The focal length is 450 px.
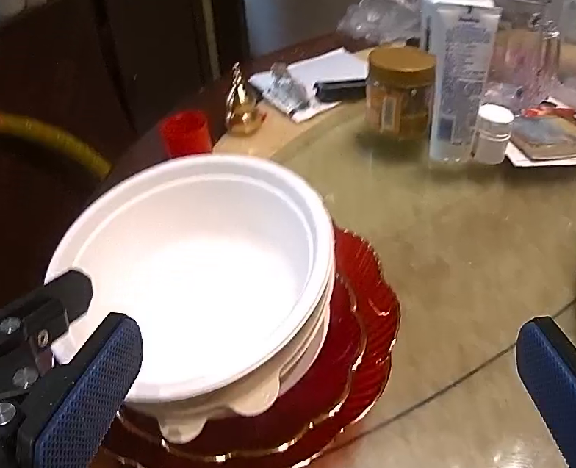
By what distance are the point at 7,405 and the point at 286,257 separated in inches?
6.82

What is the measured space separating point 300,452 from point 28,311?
130mm

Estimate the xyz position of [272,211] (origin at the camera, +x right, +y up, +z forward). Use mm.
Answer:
(-8, 12, 241)

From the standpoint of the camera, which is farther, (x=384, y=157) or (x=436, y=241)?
(x=384, y=157)

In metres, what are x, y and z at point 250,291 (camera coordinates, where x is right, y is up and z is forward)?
(-0.020, -0.030, 0.235)

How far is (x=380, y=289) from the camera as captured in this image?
9.88 inches

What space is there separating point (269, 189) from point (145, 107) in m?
1.208

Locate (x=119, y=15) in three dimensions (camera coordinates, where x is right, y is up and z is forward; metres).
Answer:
(-0.484, 0.595, 1.096)

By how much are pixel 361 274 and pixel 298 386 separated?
0.076m

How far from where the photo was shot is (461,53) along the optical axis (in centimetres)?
33.7

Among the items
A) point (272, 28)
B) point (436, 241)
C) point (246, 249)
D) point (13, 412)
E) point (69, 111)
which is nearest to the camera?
point (13, 412)

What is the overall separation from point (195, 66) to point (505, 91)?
1.269 m

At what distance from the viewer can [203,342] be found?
0.709 ft

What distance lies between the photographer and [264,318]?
0.722 feet

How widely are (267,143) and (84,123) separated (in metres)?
0.815

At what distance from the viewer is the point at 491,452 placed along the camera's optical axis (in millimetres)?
238

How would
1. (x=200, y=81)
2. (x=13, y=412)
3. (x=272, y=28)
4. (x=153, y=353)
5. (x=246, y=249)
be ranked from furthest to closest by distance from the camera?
(x=272, y=28) → (x=200, y=81) → (x=246, y=249) → (x=153, y=353) → (x=13, y=412)

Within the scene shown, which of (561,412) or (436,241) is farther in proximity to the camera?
(436,241)

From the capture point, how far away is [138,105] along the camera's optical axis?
1.273m

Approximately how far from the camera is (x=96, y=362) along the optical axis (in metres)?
0.091

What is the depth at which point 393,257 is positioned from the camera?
1.189 ft

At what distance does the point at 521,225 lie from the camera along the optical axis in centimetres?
37.4

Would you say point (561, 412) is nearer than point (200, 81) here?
Yes
